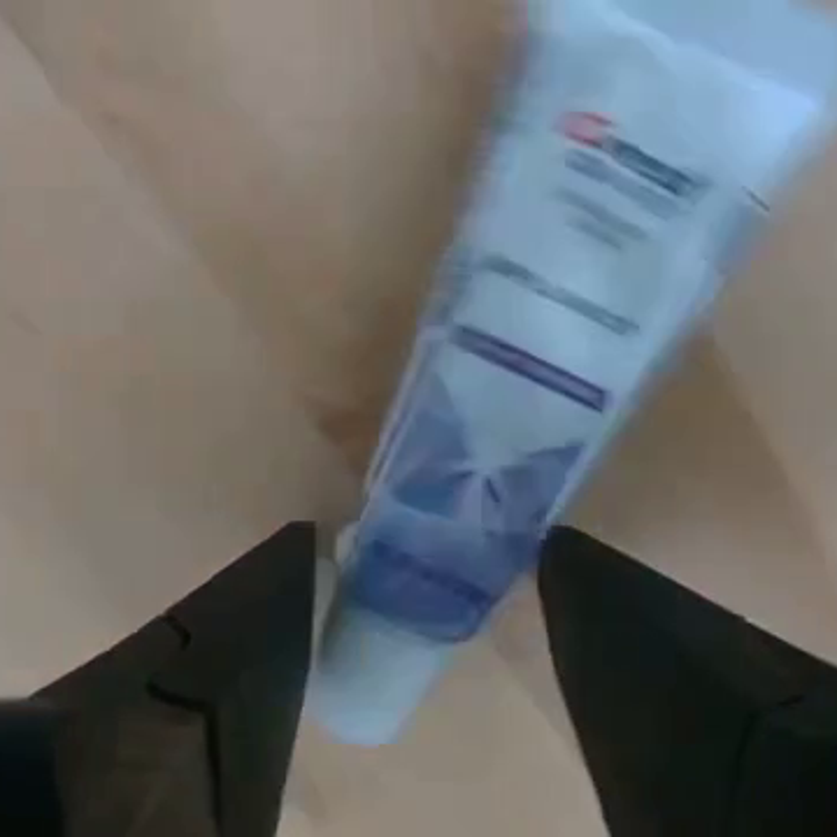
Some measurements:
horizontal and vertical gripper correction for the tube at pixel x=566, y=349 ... right 12 mm; up 33 mm
